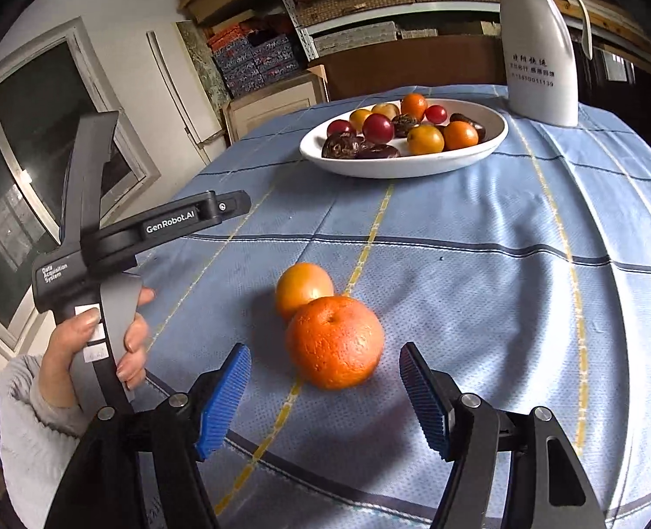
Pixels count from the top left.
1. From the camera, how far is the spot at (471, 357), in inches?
Roughly 4.6 in
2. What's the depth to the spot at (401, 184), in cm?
Roughly 24.5 cm
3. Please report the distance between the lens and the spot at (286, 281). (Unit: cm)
Roughly 15.6 cm
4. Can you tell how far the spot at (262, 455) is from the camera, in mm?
Roughly 111 mm
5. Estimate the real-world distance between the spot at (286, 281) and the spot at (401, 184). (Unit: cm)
Roughly 15.7 cm
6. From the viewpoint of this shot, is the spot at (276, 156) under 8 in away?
No
